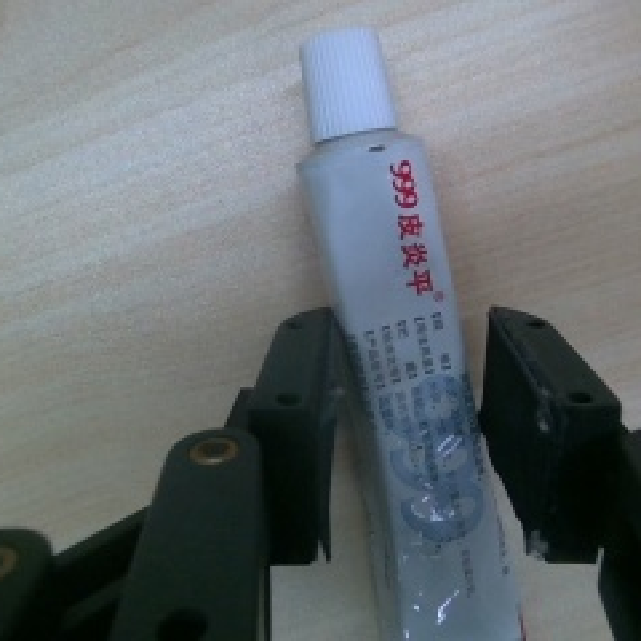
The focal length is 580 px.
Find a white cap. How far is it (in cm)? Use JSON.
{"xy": [340, 60], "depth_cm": 9.2}
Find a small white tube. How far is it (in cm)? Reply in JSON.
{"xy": [444, 575], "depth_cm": 10.5}
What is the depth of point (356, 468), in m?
0.118
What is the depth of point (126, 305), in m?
0.110
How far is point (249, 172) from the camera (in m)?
0.107
